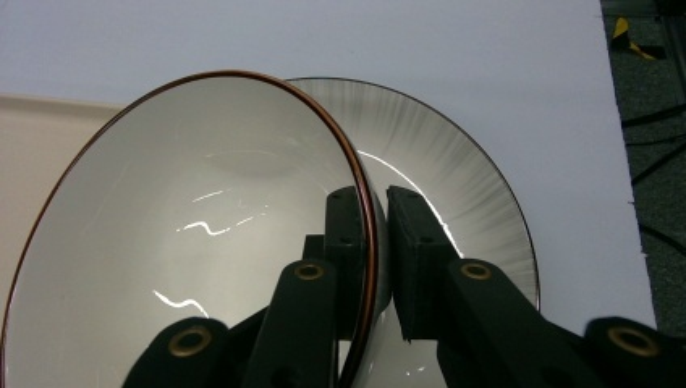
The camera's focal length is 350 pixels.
(1) Any grey-streaked plate in view? Return a boolean.
Solution: True
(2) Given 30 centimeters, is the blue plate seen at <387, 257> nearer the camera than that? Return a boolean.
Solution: Not visible.
(3) Camera distance of the point at <537, 44>?
Solution: ~20.3 centimeters.
